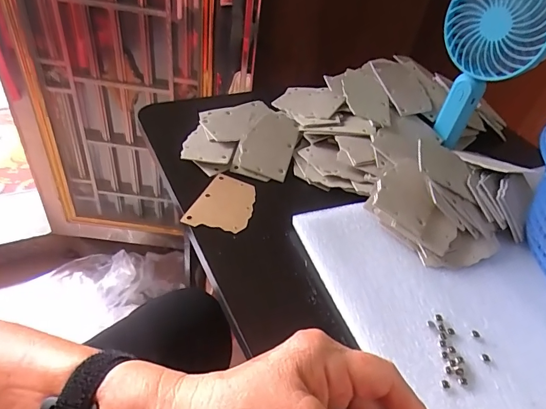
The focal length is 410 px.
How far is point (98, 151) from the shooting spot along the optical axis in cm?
92.1

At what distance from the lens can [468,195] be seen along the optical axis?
393 mm

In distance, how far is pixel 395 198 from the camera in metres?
0.370

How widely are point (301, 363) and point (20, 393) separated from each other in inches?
6.48

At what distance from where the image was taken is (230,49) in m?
1.071

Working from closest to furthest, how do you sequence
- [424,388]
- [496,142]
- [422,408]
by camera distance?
1. [422,408]
2. [424,388]
3. [496,142]

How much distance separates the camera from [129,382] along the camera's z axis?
22.7 centimetres

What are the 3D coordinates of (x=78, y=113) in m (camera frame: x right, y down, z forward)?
(-0.414, -0.194, 0.859)

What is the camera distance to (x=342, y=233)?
14.90 inches

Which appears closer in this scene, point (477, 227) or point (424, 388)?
point (424, 388)

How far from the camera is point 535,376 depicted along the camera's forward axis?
0.984 ft

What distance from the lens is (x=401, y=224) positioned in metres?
0.361

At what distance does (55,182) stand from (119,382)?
893 millimetres

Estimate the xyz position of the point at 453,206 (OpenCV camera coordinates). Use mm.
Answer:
(167, 2, 377)

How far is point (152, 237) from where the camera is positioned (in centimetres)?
115.7

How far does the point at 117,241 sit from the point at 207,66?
549 mm

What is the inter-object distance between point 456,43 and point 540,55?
78mm

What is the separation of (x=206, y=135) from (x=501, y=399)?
361 millimetres

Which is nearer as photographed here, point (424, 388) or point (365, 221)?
point (424, 388)

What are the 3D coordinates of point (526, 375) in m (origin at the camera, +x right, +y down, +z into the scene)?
(0.186, 0.125, 0.299)

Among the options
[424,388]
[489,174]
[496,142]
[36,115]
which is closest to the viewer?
[424,388]

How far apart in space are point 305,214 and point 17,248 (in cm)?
104.5

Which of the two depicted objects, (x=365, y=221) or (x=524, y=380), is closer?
(x=524, y=380)
